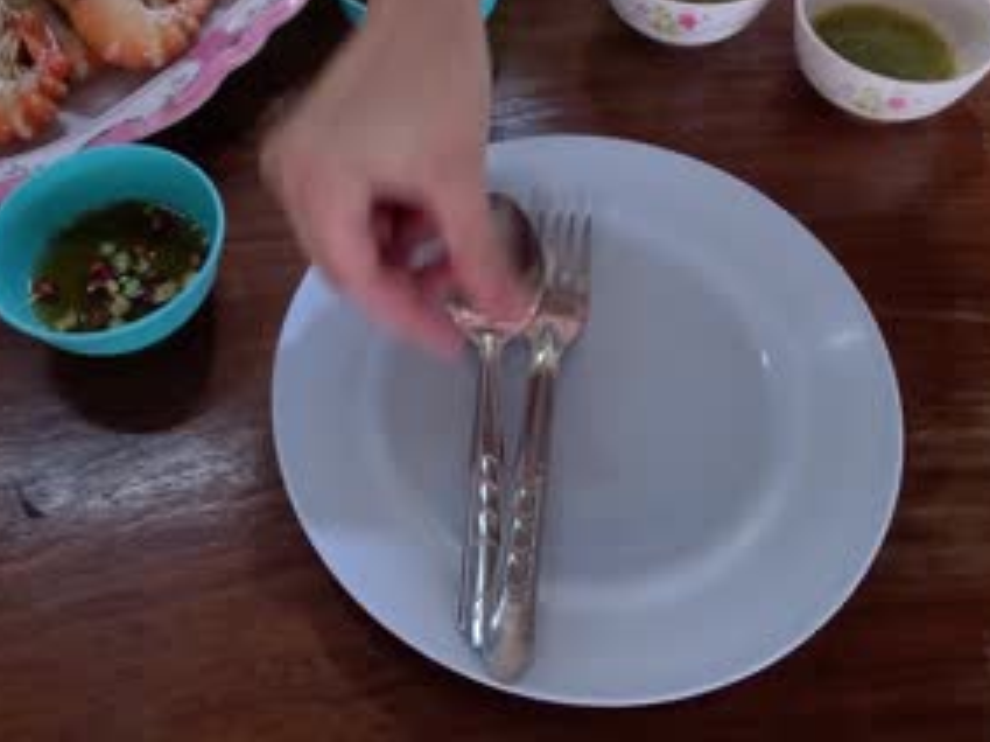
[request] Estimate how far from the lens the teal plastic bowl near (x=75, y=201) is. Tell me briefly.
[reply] Estimated at 61.2 cm.
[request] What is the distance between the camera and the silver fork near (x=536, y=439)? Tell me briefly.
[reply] Close to 54.5 cm.
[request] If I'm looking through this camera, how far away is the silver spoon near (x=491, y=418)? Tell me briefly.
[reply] 54.8 cm from the camera.
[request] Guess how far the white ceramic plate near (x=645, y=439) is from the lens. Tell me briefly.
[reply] Depth: 55.5 cm.
